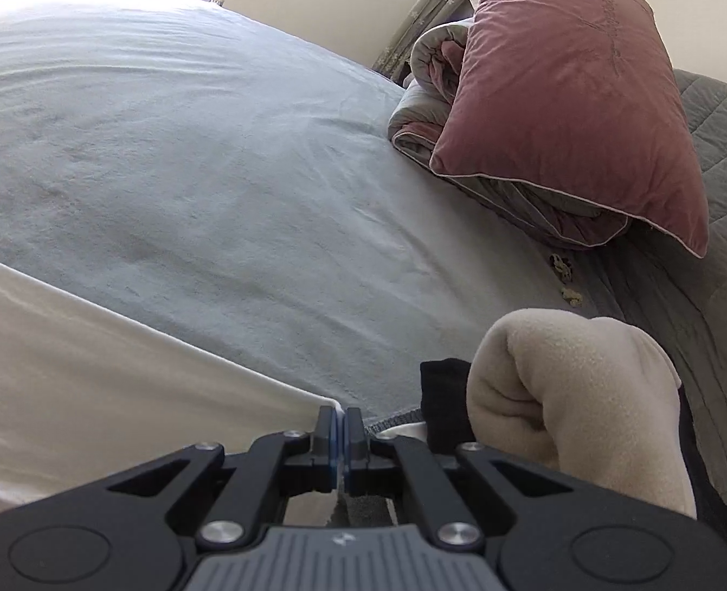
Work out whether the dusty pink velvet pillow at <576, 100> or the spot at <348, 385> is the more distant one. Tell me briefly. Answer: The dusty pink velvet pillow at <576, 100> is further away.
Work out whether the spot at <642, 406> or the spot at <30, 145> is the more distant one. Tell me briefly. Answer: The spot at <30, 145> is further away.
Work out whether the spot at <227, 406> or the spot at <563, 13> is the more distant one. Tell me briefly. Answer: The spot at <563, 13> is further away.
